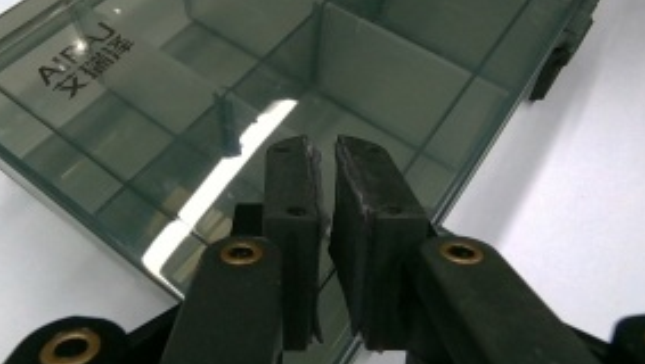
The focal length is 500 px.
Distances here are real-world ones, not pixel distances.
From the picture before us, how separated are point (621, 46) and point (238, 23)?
0.543ft

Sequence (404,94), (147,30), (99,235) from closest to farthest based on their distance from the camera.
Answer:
(99,235)
(404,94)
(147,30)

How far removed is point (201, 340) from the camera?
0.182ft

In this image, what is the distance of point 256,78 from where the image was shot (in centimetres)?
14.2

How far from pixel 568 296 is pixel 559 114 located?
0.246 feet

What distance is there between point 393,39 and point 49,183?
10.5cm

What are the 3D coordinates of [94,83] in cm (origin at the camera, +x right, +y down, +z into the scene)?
(-8.5, -3.7, 17.7)

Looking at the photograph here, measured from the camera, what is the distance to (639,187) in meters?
0.183

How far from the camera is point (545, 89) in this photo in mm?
193

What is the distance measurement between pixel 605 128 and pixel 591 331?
0.273 feet

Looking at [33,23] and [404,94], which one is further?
[404,94]

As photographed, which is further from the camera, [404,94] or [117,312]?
[404,94]

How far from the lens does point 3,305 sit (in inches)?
5.44

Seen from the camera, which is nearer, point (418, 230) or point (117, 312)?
point (418, 230)

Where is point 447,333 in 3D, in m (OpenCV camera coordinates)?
(0.016, 0.020, 0.066)

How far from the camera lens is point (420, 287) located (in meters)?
0.076

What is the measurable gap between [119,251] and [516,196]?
131 millimetres

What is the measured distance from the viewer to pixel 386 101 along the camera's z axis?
17.4 centimetres

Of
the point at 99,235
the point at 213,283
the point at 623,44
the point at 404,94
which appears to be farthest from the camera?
the point at 623,44

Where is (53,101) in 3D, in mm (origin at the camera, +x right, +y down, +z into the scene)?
(-99, -30, 174)

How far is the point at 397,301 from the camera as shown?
0.084 metres

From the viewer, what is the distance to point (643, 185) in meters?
0.184

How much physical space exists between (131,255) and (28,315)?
0.055 meters
